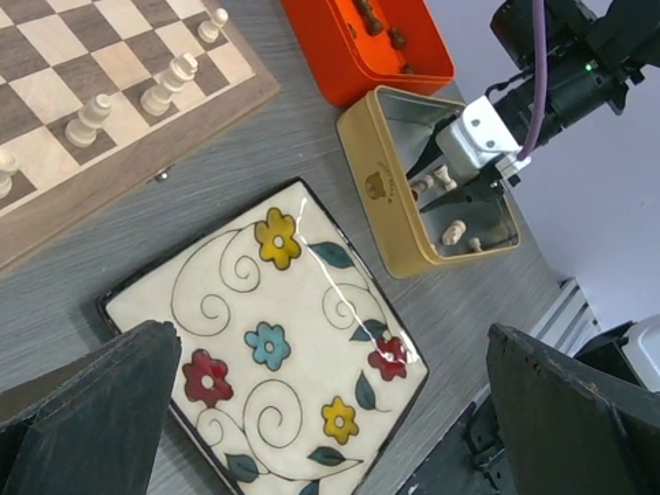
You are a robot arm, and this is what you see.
Which object has the greater depth, the spot at column 651, row 242 or the spot at column 47, row 458?
=> spot at column 651, row 242
Which object has the greater depth, the spot at column 181, row 112 or the spot at column 475, row 40?
=> spot at column 475, row 40
Which object has the greater depth, the spot at column 182, row 64 or the spot at column 358, row 129?
=> spot at column 358, row 129
Based on this photo, what's the distance between the spot at column 475, row 40 and the spot at column 47, row 458? (Unit: mm)
=> 810
What's the depth to the spot at column 531, row 419? (Unit: mm)
=> 113
Based on this photo, what's the distance between the spot at column 182, row 64 and the spot at column 181, row 112? (Unit: mm)
=> 55
How far are the spot at column 358, row 129 and the spot at column 531, row 419 from each other? (Unit: mm)
=> 441
